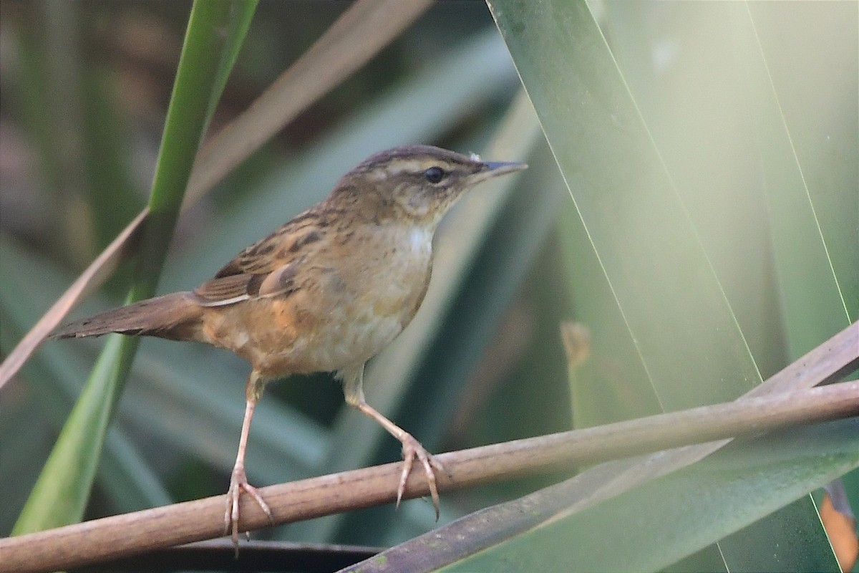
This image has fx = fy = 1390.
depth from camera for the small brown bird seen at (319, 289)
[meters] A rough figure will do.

0.34

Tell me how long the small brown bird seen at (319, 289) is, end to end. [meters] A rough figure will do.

0.13

